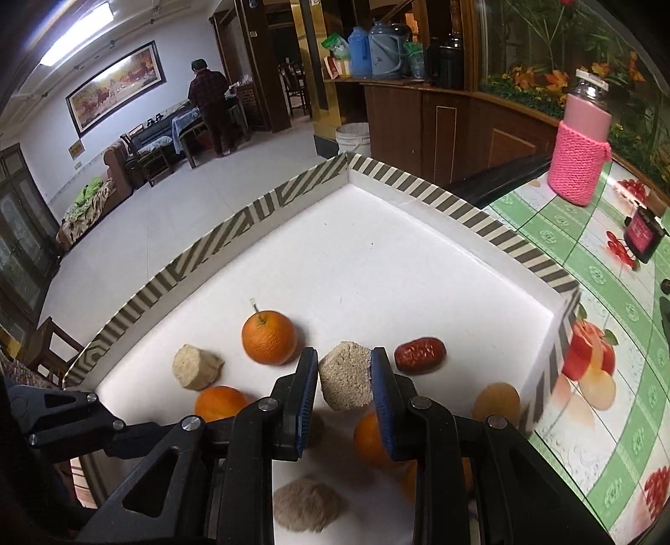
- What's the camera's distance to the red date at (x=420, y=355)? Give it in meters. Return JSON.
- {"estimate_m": 0.128}
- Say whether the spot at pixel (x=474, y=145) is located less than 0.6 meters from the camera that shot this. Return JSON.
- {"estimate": false}
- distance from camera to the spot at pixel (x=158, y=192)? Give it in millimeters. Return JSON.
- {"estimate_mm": 2454}
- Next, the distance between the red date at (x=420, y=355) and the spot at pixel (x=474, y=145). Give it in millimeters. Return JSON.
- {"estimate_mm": 1336}
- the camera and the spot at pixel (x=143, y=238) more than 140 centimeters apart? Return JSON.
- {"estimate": true}
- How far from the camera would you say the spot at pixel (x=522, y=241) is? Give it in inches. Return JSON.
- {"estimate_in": 5.5}
